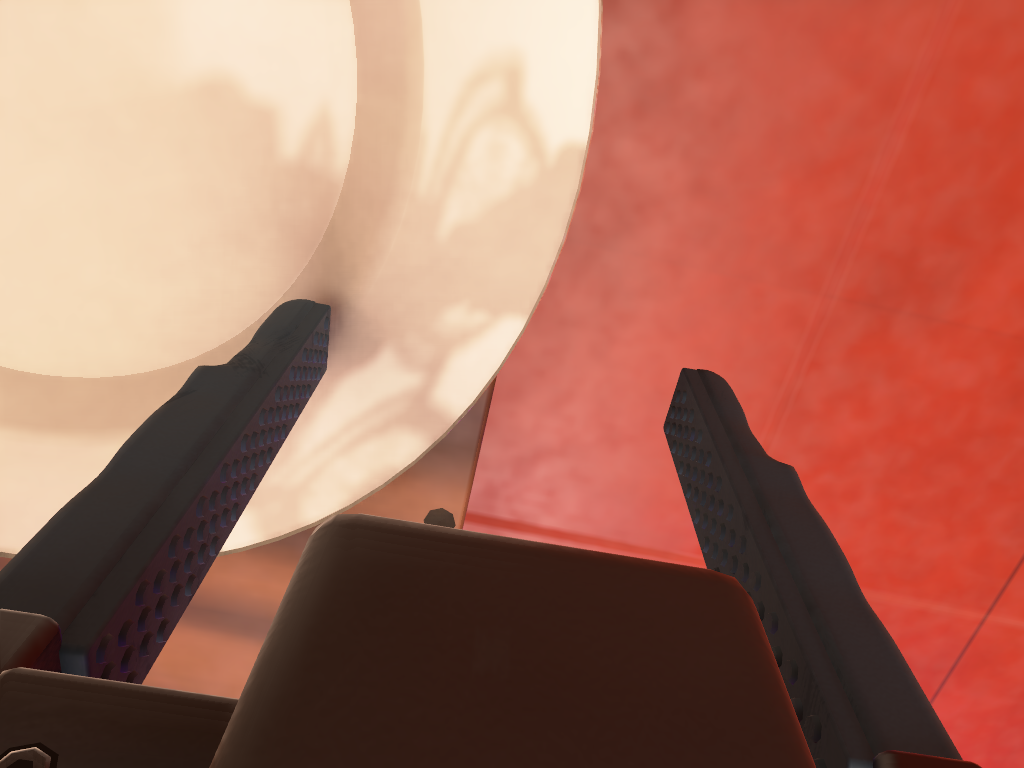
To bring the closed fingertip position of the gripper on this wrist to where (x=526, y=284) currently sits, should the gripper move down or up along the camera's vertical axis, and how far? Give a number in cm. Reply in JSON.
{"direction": "up", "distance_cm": 1.9}

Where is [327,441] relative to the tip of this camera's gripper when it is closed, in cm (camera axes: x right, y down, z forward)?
(-4.4, 1.8, 1.4)

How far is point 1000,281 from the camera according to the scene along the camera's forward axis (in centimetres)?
94.8

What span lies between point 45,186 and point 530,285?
116 millimetres

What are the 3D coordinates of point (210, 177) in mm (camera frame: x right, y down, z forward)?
(-70, -48, 167)

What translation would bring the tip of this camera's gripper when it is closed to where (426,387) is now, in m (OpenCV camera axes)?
(-0.019, 0.005, 0.006)

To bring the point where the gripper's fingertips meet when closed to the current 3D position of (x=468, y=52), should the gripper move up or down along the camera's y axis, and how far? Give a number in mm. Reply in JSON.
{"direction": "up", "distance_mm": 63}

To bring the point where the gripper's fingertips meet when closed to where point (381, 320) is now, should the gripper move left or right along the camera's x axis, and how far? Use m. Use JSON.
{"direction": "left", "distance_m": 0.028}

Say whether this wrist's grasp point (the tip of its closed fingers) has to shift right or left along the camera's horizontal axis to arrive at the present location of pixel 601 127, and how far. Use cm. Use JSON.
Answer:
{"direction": "right", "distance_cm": 11.1}

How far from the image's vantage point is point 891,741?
80mm

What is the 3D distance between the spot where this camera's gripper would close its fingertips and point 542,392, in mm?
869

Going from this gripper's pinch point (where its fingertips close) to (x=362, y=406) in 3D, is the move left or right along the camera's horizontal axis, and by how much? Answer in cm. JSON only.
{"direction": "left", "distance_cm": 3.5}

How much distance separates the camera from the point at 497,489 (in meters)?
1.107

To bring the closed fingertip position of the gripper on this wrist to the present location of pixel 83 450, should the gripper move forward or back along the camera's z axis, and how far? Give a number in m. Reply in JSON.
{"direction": "forward", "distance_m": 0.019}

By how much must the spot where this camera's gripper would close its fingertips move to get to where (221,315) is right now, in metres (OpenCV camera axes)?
(-0.071, -0.013, 0.013)

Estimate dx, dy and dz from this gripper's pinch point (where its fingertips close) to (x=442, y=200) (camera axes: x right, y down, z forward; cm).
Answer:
(-1.3, -3.6, -1.1)

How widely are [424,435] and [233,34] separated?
0.098 metres

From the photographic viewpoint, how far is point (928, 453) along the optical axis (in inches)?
41.69

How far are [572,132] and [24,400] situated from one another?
15.5 cm

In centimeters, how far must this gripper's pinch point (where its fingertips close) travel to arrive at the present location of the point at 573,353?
84.6
